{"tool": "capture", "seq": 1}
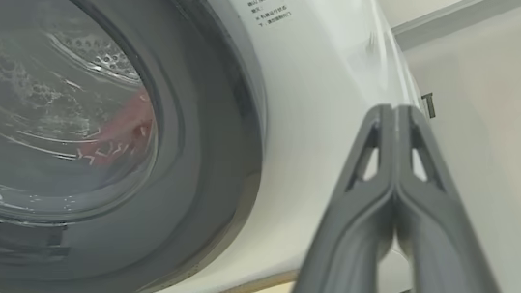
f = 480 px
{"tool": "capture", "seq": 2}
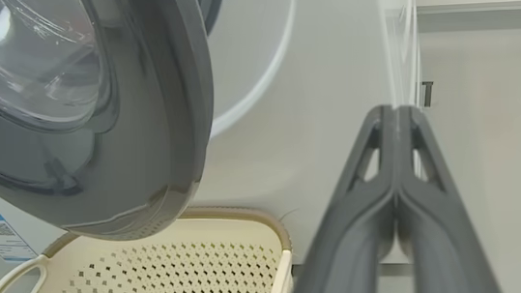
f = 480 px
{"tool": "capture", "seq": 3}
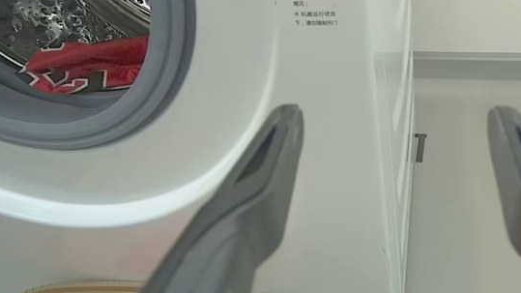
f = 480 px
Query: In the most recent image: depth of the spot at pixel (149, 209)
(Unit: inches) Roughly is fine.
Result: 17 inches or so.
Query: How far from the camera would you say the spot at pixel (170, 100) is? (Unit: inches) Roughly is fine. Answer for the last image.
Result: It's roughly 14 inches from the lens.
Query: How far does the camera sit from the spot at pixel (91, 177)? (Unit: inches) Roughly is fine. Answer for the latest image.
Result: It's roughly 17 inches from the lens.
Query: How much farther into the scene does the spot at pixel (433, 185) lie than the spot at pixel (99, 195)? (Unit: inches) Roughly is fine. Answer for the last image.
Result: Depth difference is 9 inches.
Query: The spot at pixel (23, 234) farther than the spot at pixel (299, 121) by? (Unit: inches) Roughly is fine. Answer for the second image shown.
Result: 9 inches.
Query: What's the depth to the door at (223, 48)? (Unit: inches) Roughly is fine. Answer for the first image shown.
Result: It's 13 inches away.
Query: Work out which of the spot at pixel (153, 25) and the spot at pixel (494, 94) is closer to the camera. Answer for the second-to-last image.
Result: The spot at pixel (153, 25) is in front.
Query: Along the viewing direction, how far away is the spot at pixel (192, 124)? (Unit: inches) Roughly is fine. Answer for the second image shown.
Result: Roughly 11 inches from the viewpoint.
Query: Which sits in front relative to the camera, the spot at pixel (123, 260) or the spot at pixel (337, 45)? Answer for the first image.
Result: The spot at pixel (337, 45) is closer to the camera.
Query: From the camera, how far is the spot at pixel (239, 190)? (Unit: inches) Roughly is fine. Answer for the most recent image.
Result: Somewhere near 4 inches.
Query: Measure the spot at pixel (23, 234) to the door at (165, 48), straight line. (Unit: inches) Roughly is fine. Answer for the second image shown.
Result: It's about 19 inches.
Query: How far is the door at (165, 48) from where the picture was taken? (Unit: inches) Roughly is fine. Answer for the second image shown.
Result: Around 9 inches.
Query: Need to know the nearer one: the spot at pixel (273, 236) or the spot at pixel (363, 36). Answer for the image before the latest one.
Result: The spot at pixel (363, 36), I think.
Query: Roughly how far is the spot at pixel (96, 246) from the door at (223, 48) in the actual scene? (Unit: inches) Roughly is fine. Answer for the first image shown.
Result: Straight line: 9 inches.
